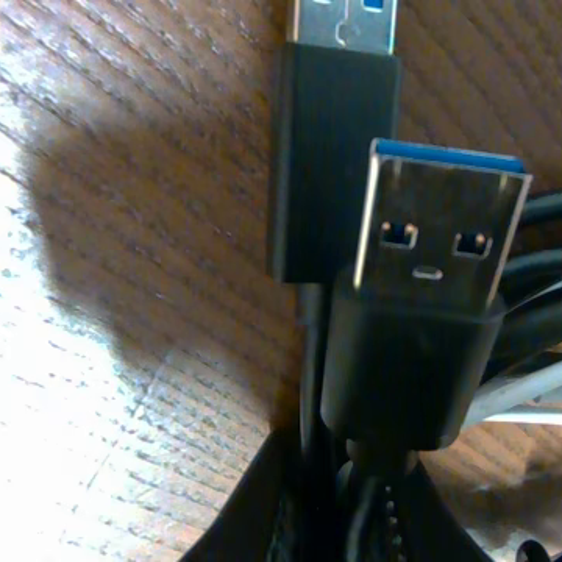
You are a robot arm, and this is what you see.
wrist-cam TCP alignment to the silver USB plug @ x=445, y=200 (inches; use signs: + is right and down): [+0.5, -2.2]
